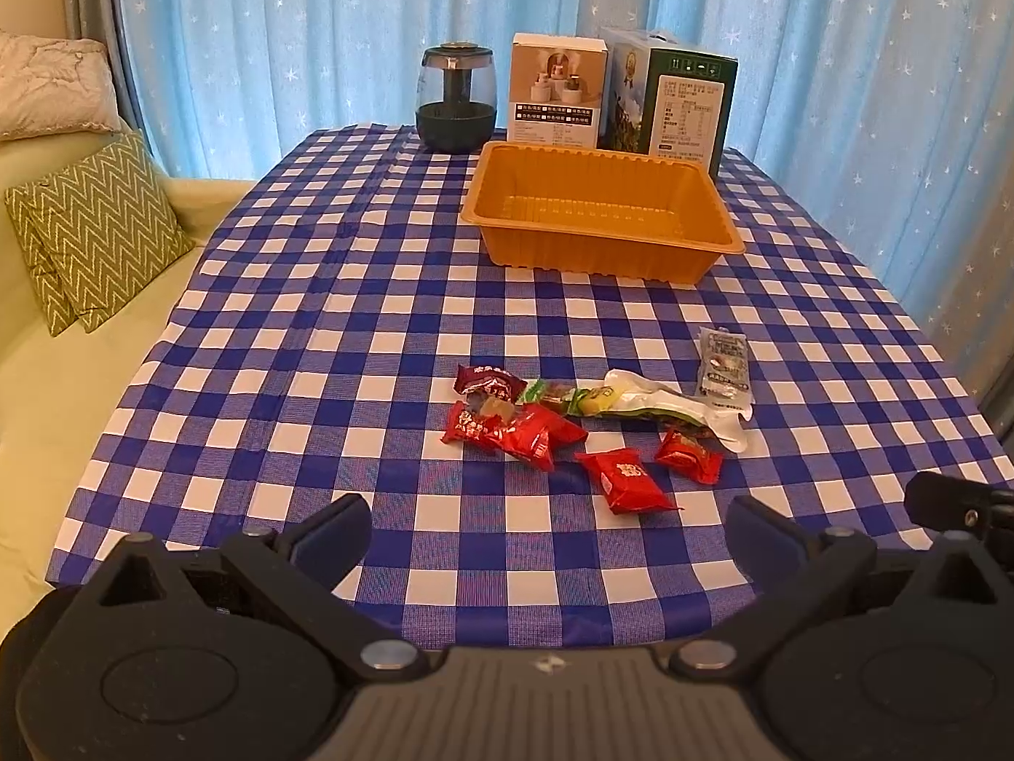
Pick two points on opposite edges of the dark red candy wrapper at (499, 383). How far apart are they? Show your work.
Physical size ≈ 5.0 cm
Edge pixels: (457, 377), (524, 387)
Apparent size = √((524 - 457)² + (387 - 377)²) = 68 px
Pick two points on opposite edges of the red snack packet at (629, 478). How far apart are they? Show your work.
Physical size ≈ 3.0 cm
Edge pixels: (605, 497), (643, 469)
Apparent size = √((643 - 605)² + (497 - 469)²) = 47 px
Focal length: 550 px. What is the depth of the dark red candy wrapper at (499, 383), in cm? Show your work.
Distance from the camera = focal length × physical size / apparent size = 550 × 5.0 / 68 = 40.4 cm
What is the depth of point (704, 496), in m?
0.350
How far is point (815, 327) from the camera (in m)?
0.511
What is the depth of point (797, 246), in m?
0.638
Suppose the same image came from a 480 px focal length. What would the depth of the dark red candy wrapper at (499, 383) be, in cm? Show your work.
Distance from the camera = focal length × physical size / apparent size = 480 × 5.0 / 68 = 35.3 cm
